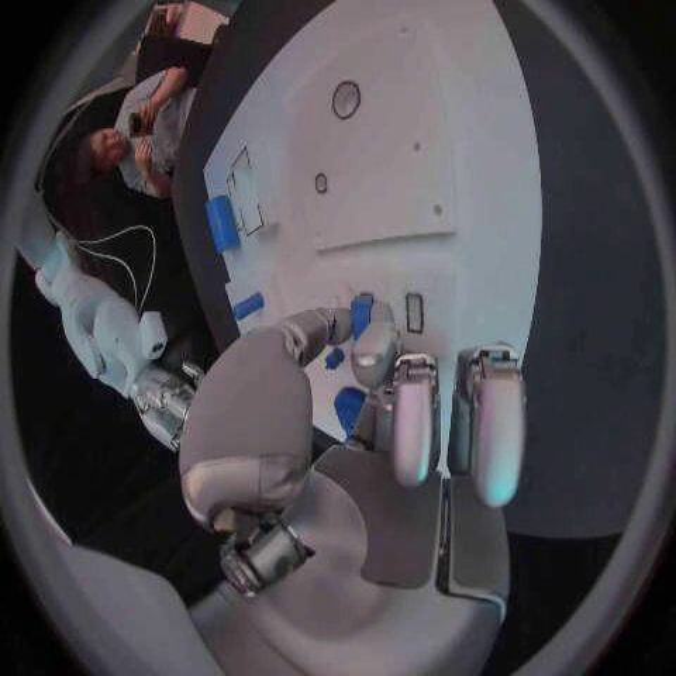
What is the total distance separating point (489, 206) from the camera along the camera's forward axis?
0.075m

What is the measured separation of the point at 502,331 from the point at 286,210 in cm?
18.4

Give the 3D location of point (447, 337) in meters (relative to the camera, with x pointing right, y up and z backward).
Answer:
(0.071, 0.000, -0.118)

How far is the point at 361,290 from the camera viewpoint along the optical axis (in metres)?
0.143

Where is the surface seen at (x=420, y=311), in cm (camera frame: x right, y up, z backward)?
(5.3, 1.4, -12.2)

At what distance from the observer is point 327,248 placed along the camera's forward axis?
0.142 meters

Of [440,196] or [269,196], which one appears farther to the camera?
[269,196]

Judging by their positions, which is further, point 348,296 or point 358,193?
point 348,296

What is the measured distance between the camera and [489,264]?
0.285 ft

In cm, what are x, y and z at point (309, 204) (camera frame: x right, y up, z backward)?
(-2.5, 8.2, -13.5)

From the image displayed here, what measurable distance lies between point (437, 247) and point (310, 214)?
9.5 centimetres

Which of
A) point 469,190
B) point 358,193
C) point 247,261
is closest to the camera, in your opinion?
point 469,190

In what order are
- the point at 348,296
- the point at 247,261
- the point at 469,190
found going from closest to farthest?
the point at 469,190 < the point at 348,296 < the point at 247,261

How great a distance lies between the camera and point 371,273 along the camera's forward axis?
0.134 meters

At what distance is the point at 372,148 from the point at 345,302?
0.094m

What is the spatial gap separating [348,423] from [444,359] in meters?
0.119

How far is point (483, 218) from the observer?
0.261 feet

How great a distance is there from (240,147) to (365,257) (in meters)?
0.178

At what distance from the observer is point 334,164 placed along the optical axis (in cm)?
10.9

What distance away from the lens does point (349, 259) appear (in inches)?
5.49

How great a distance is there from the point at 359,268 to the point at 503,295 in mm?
97

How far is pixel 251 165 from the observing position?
0.143 m

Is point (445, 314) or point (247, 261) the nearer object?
point (445, 314)
